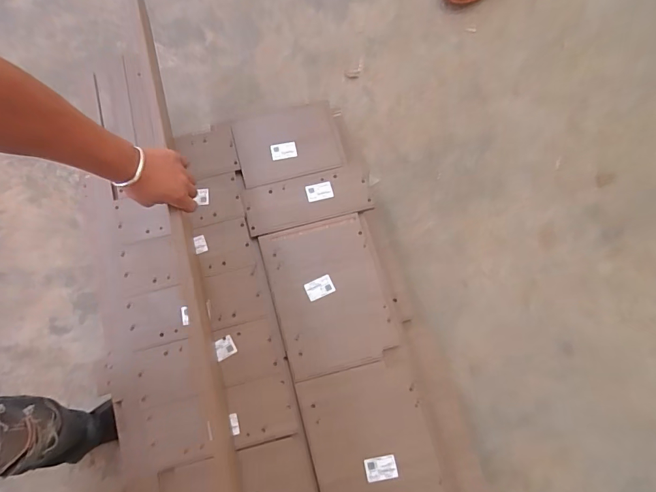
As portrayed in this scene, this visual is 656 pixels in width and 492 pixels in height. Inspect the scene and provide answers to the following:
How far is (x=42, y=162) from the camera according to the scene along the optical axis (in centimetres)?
109.1

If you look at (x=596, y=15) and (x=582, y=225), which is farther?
(x=596, y=15)

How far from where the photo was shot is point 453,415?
941 millimetres

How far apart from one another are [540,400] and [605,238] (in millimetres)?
533

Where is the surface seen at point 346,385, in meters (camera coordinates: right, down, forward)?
(0.033, 0.283, 0.832)

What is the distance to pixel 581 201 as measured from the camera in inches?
49.85

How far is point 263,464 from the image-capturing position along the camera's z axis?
2.590ft

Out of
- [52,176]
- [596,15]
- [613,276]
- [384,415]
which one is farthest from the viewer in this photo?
[596,15]

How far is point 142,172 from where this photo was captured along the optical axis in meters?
0.548

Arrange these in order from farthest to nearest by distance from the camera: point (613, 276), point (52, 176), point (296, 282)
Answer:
point (613, 276) → point (52, 176) → point (296, 282)

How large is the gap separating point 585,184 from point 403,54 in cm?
69.7

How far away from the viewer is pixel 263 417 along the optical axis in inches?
31.79

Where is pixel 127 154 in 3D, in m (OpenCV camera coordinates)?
(-0.261, -0.119, 0.505)

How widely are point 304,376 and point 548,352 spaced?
2.161ft

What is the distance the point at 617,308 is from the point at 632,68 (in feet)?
2.599

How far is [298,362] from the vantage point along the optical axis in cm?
85.0

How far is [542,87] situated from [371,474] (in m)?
1.272

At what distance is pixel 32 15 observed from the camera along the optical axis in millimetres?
1265

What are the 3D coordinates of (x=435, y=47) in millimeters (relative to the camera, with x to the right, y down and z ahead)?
(358, -674, 1432)

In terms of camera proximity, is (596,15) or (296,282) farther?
(596,15)

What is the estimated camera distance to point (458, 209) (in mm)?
1218

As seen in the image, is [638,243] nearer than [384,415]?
No

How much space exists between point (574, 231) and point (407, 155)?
1.682 ft
